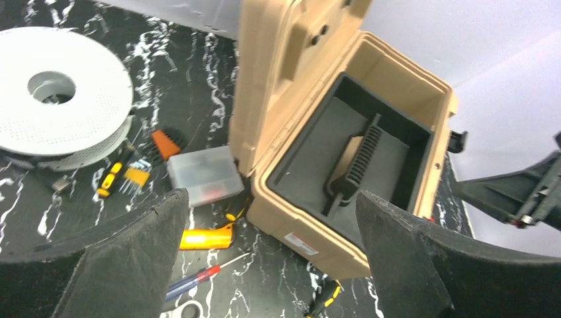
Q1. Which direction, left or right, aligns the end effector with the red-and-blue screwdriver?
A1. Left.

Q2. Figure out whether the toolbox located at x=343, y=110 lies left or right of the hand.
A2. Right.

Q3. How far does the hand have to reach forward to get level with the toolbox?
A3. 13.1 inches.

